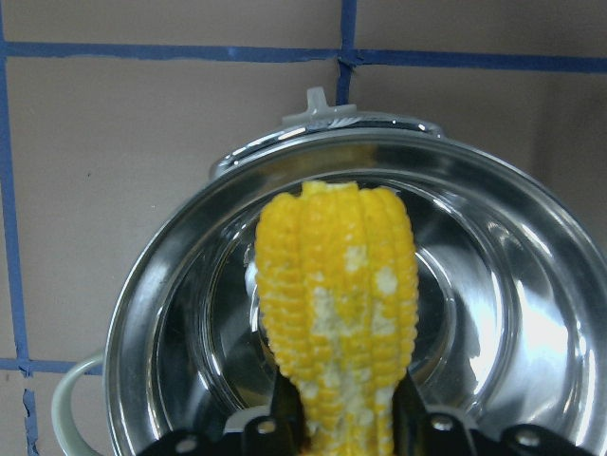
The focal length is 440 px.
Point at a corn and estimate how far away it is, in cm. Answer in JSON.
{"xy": [336, 279], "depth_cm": 12.0}
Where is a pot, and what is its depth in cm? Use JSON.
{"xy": [510, 347], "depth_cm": 26.5}
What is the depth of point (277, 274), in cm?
12.7
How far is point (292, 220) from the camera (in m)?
0.127
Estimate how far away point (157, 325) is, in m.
0.205
